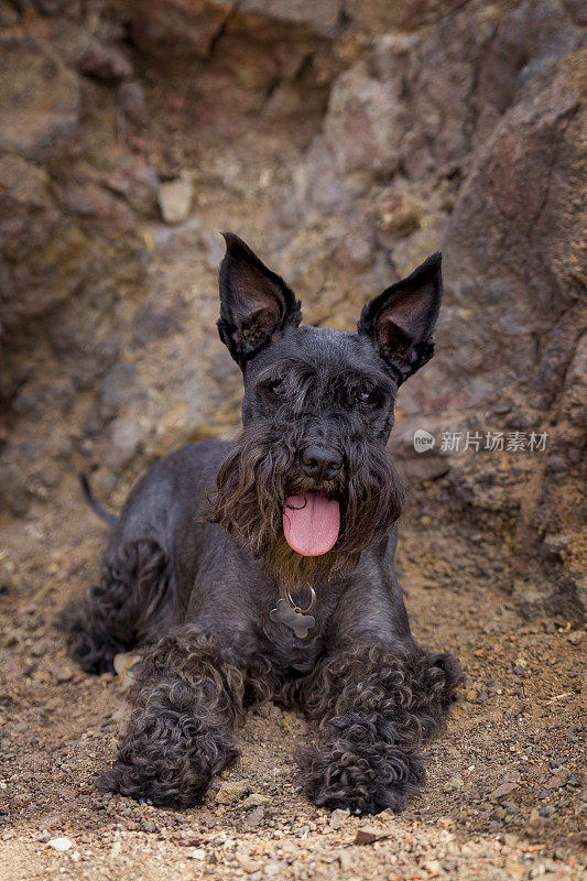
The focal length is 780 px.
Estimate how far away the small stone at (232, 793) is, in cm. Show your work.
Edges: (215, 794), (248, 791)
Actual size ~ 14.2 cm
Size in pixels = sqrt((248 - 215)**2 + (794 - 791)**2) = 33 px
Depth = focal length * actual size / size in pixels = 780 * 14.2 / 33 = 335.6 cm
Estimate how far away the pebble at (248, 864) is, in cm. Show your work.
Edges: (235, 855), (261, 868)
Actual size ~ 10.4 cm
Size in pixels = sqrt((261 - 235)**2 + (868 - 855)**2) = 29 px
Depth = focal length * actual size / size in pixels = 780 * 10.4 / 29 = 279.7 cm
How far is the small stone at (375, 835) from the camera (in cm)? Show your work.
Edges: (354, 836), (392, 836)
Actual size ~ 13.7 cm
Size in pixels = 392 - 354 = 38 px
Depth = focal length * actual size / size in pixels = 780 * 13.7 / 38 = 281.2 cm
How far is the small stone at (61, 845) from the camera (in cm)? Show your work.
Edges: (47, 843), (73, 845)
Actual size ~ 9.6 cm
Size in pixels = sqrt((73 - 47)**2 + (845 - 843)**2) = 26 px
Depth = focal length * actual size / size in pixels = 780 * 9.6 / 26 = 288.0 cm
